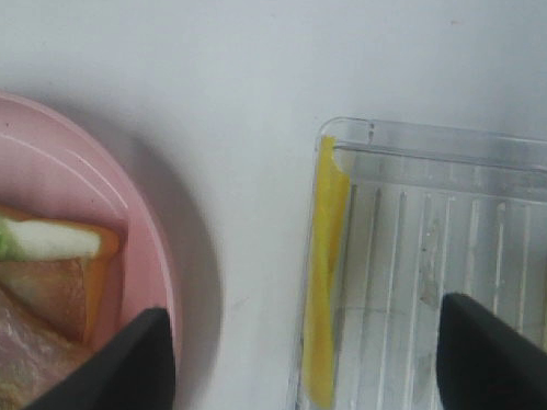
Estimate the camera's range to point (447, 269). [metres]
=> 0.244
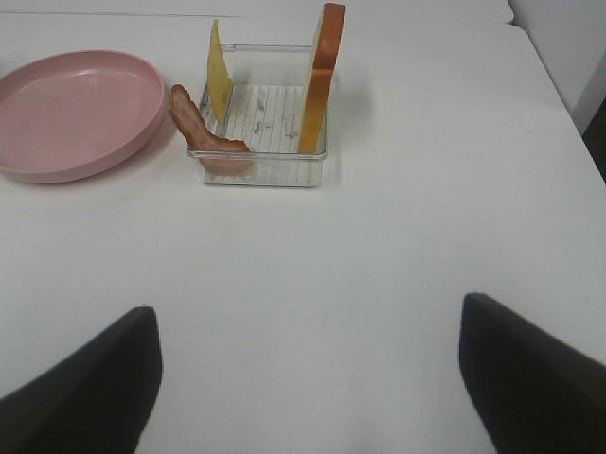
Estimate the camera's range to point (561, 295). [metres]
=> 0.396
